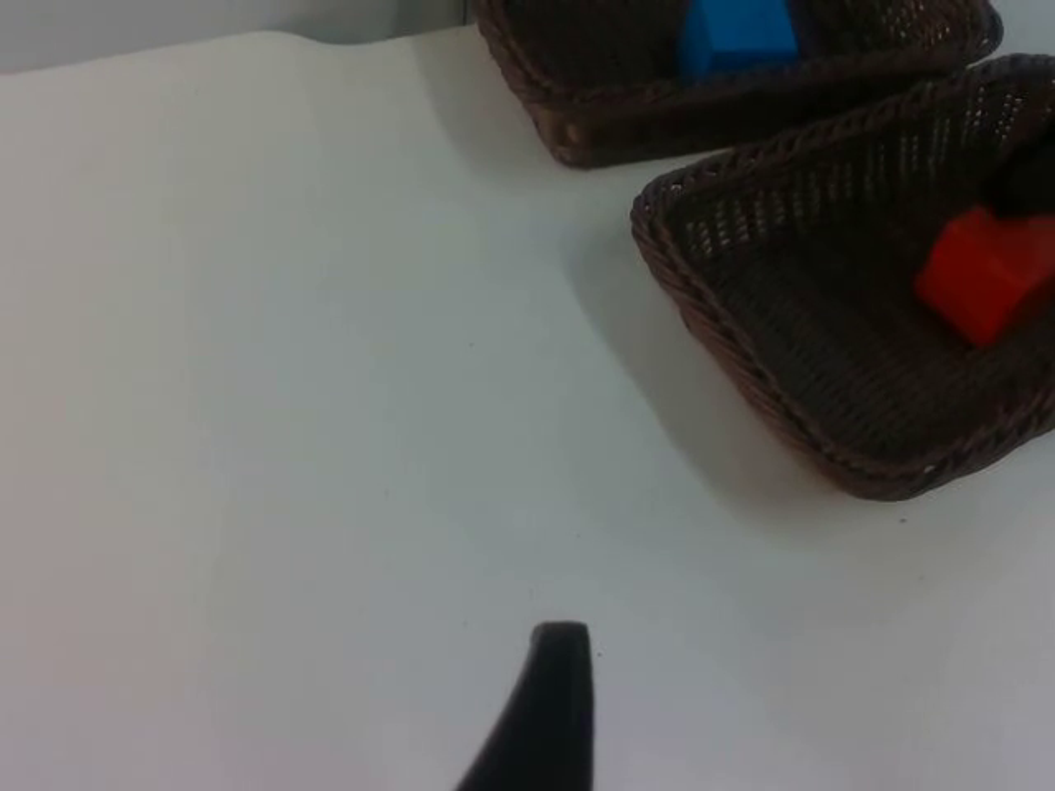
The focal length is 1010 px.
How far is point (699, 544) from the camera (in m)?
0.454
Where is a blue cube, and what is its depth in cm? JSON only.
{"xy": [727, 33], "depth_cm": 55.0}
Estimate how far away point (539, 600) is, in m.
0.433
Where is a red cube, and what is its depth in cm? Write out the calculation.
Location: (986, 279)
Edge pixels: (984, 210), (984, 345)
Apparent size = 345 - 210 = 135 px
Real size ≈ 6.6 cm
Distance = focal length * real size / apparent size = 1010 * 6.6 / 135 = 49.4 cm
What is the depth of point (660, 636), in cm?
42.9
